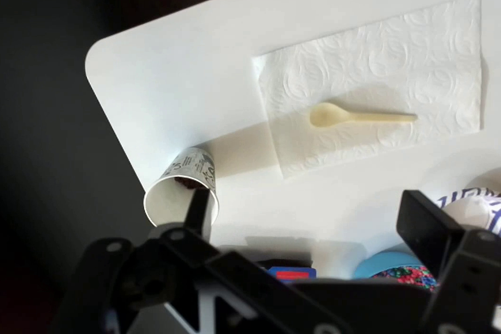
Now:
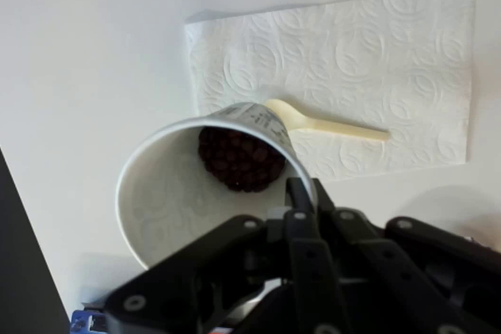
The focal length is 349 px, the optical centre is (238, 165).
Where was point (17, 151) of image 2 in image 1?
[142, 161]
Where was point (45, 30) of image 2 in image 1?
[153, 76]
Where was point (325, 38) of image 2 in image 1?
[360, 52]
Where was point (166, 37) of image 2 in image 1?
[239, 68]
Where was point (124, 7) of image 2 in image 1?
[207, 52]
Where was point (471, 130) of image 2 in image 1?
[483, 105]
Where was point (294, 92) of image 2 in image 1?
[338, 95]
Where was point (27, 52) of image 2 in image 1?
[142, 92]
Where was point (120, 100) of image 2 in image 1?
[210, 117]
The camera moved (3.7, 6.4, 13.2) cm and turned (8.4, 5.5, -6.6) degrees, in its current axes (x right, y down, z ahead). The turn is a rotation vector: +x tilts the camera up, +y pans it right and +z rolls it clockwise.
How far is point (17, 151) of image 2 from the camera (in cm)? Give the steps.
In image 1: (142, 161)
Lens distortion: small
With the camera's turn undone = (142, 161) rotated by (-8.4, -5.5, 6.6) degrees = (102, 200)
Shift in x = 102 - 17 = 85 px
Pixels from centre = 102 - 238 = -136 px
Depth = (focal length * move right - pixels from centre * move ahead) / shift = (349 * 3.7 - (-136) * 13.2) / 85 = (1291.3 - (-1795.2)) / 85 = 3086.5 / 85 = 36.3 cm
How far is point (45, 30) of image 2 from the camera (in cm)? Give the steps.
In image 1: (153, 76)
Lens distortion: small
With the camera's turn undone = (153, 76) rotated by (-8.4, -5.5, 6.6) degrees = (128, 116)
Shift in y = 116 - 30 = 86 px
Pixels from centre = 116 - 165 = -49 px
Depth = (focal length * move down - pixels from centre * move ahead) / shift = (349 * 6.4 - (-49) * 13.2) / 86 = (2233.6 - (-646.8)) / 86 = 2880.4 / 86 = 33.5 cm
